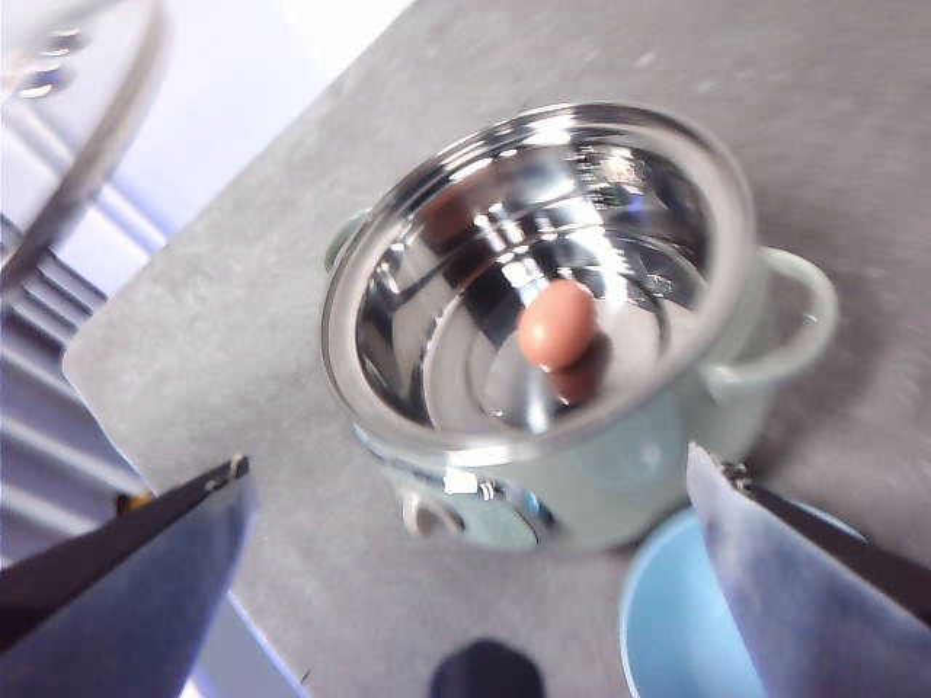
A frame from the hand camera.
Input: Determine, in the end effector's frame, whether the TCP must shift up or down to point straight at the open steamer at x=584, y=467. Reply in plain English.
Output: In the end effector's frame, the vertical direction toward the open steamer at x=584, y=467 is down.
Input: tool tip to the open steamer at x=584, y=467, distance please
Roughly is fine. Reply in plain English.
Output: From the end effector fingertips to the open steamer at x=584, y=467 it is 161 millimetres.
